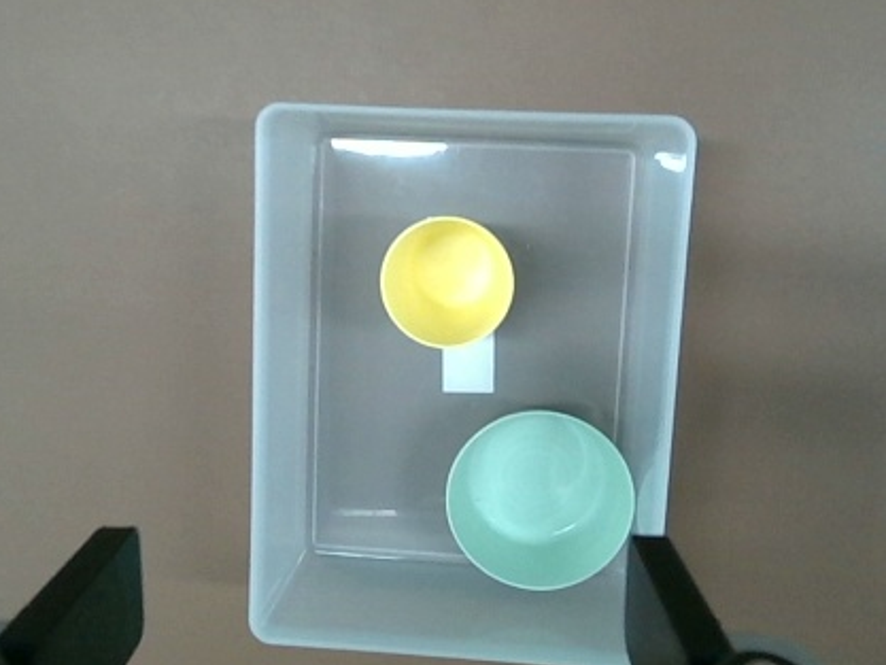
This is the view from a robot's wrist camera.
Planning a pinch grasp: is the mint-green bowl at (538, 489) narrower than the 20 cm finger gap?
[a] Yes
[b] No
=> a
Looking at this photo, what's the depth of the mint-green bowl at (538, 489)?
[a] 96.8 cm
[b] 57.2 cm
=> b
